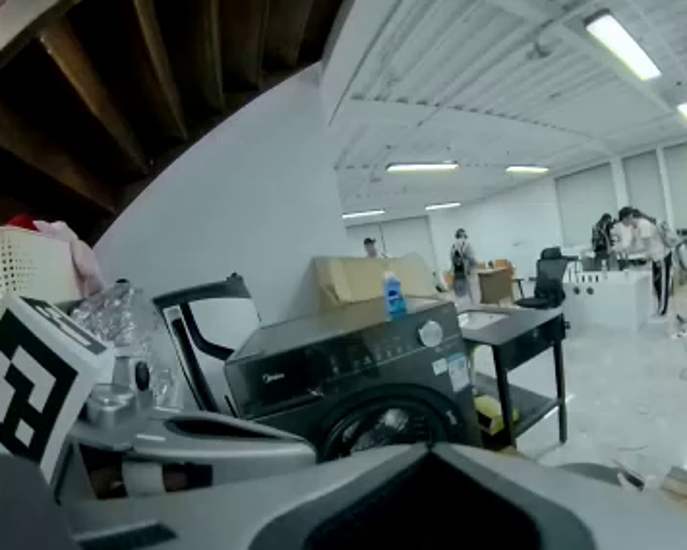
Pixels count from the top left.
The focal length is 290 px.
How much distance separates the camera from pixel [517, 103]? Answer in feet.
8.8 feet
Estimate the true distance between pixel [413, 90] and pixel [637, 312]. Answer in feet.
11.1 feet
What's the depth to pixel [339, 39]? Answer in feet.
5.1 feet
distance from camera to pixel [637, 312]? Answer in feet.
6.8 feet
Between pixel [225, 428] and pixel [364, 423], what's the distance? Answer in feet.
1.8 feet
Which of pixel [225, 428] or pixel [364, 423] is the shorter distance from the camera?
pixel [225, 428]
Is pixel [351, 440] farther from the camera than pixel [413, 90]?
no
